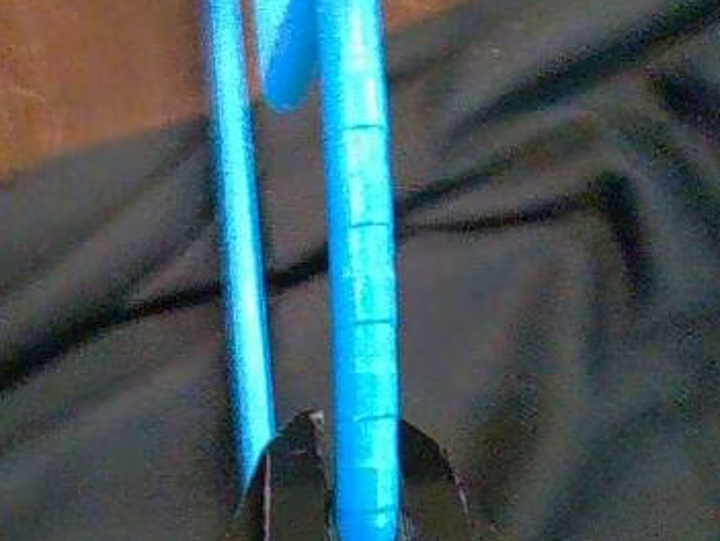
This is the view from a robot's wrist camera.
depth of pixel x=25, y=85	17.7 centimetres
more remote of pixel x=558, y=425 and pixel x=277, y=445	pixel x=558, y=425
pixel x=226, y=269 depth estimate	16.5 centimetres
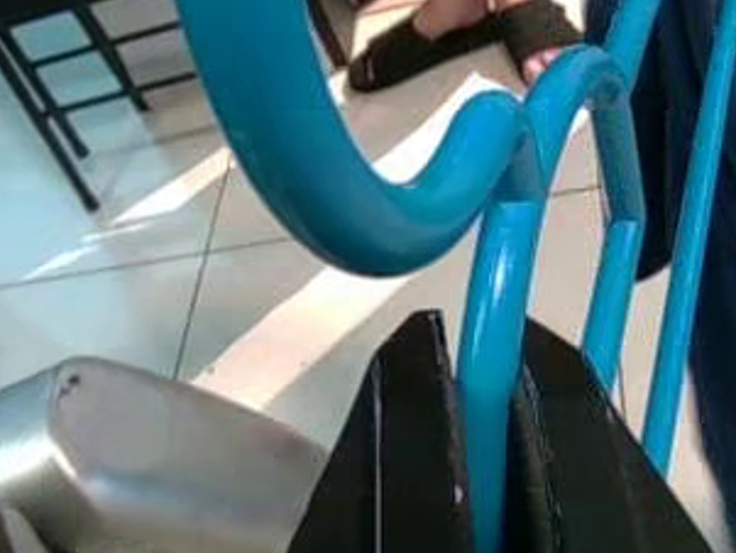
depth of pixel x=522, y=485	7.9 centimetres
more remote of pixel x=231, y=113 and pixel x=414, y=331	pixel x=414, y=331
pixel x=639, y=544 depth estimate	7.2 centimetres
